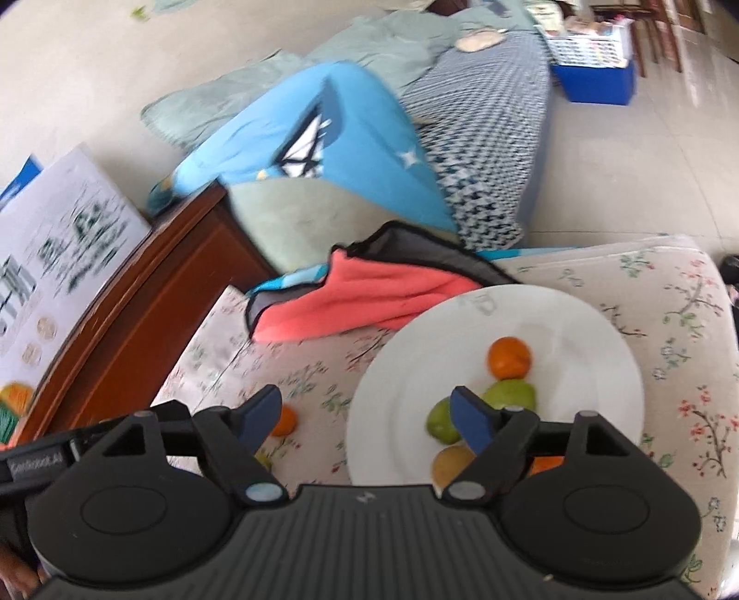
In terms of depth, which comes first from the camera: the blue garment seen at (333, 138) or the sofa seen at (480, 138)?
blue garment

Which is closer to the camera if you compare the folded pink towel seen at (369, 295) and pixel (203, 317)?
folded pink towel seen at (369, 295)

depth from camera for pixel (479, 144)
Use inches. Digits only.
19.0

What is the depth value of pixel (452, 84)? Use inches. Digits only.
29.2

the depth at pixel (99, 112)? Use inches. Digits only.
21.6

